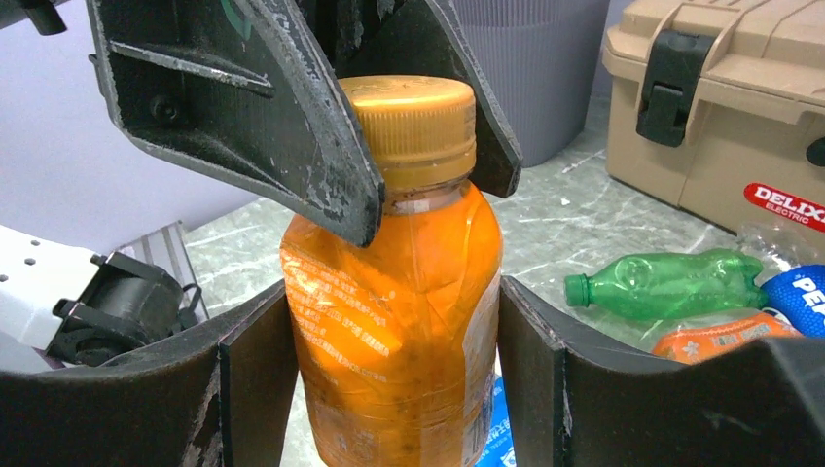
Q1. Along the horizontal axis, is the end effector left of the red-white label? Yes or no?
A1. Yes

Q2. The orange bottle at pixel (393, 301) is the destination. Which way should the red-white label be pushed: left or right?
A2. Left

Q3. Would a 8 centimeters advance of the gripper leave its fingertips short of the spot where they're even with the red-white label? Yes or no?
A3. Yes

